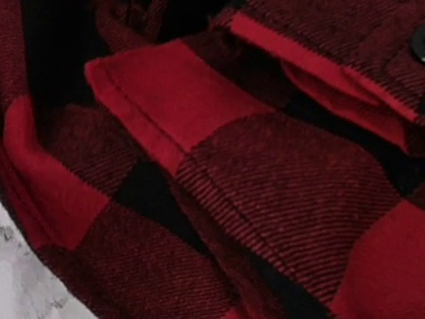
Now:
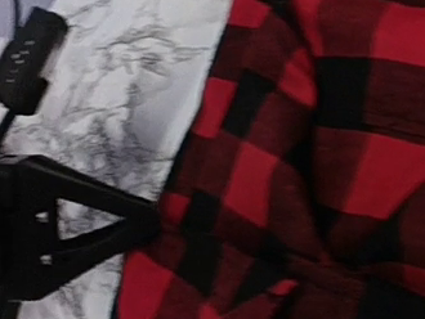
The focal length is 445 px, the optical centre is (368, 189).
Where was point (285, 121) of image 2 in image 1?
out of view
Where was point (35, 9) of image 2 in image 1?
out of view
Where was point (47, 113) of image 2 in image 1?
out of view
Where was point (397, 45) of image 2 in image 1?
out of view
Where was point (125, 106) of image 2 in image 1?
out of view
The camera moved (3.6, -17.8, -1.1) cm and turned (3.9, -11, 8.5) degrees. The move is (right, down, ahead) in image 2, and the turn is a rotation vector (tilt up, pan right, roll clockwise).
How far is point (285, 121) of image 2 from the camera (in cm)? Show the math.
Match in image 1: out of view, so can't triangulate
Depth by eye ≈ 21.6 cm
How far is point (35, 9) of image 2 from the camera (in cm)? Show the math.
Match in image 1: out of view, so can't triangulate
Depth by eye ≈ 16.4 cm
